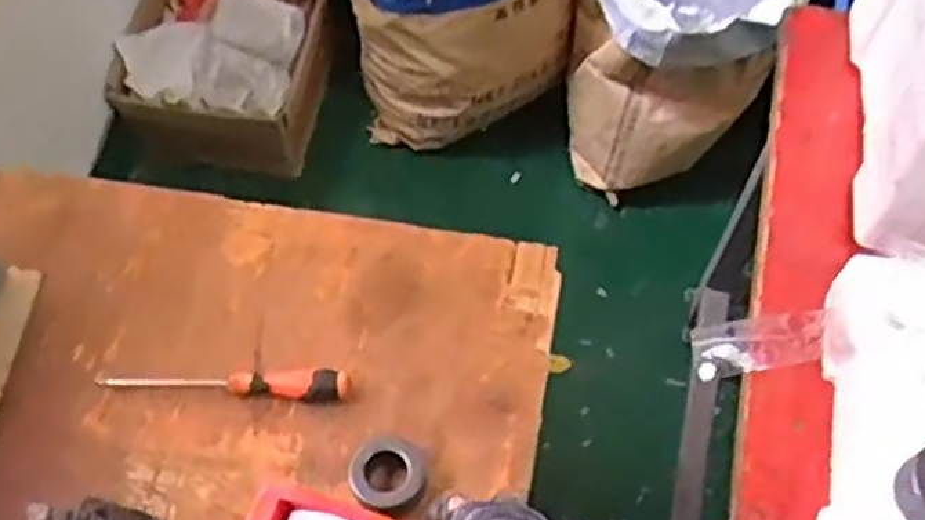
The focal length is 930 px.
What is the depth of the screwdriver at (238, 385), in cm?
82.0
